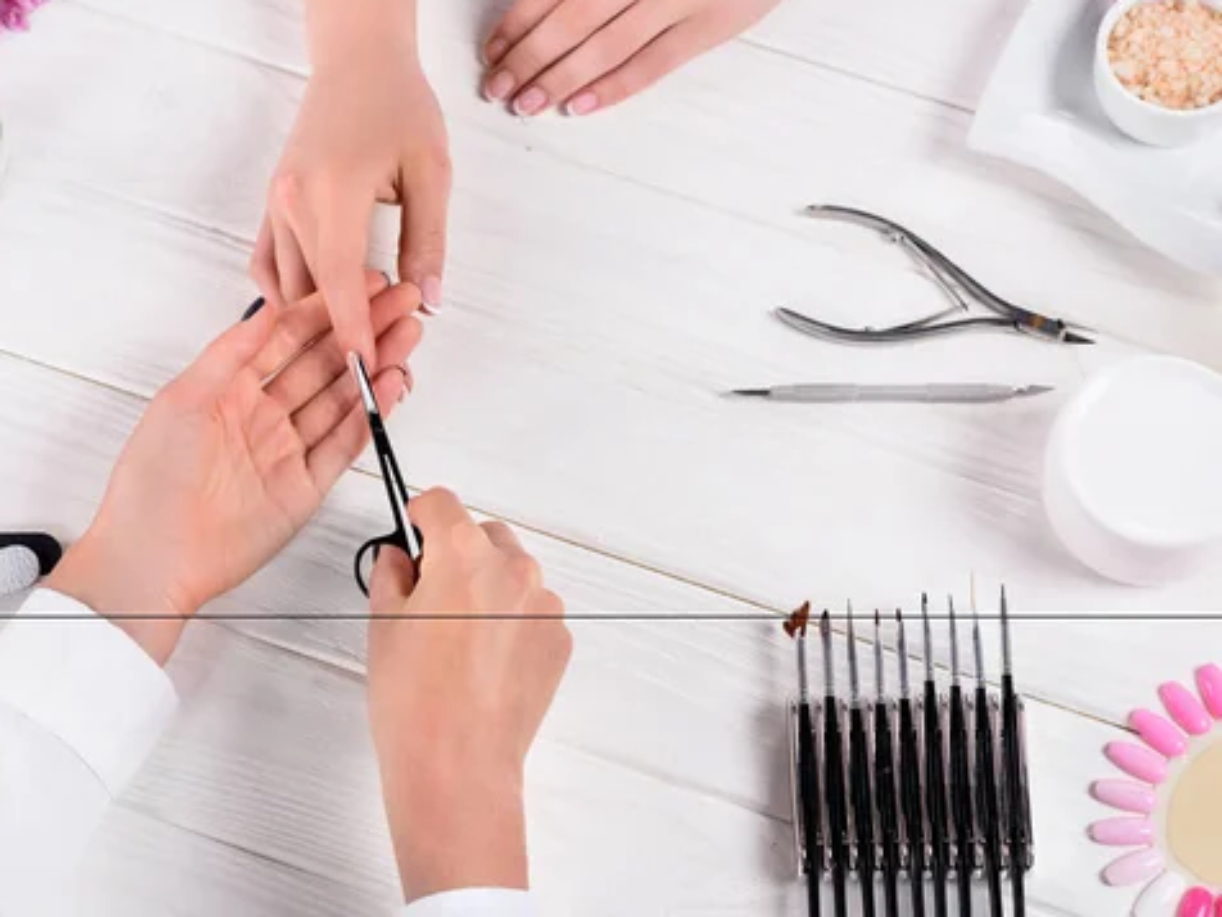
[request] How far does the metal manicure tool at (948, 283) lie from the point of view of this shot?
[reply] I'd estimate 108.9 centimeters.
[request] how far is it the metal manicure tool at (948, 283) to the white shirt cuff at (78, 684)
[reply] Best guess: 37.1 centimeters.
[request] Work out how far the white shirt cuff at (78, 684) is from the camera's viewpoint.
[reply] Roughly 101.0 centimeters from the viewpoint.
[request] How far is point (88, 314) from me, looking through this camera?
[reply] I'd say 108.9 centimeters.
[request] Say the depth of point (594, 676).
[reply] 104.2 centimeters or so.
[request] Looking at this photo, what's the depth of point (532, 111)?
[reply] 111.5 centimeters from the camera.
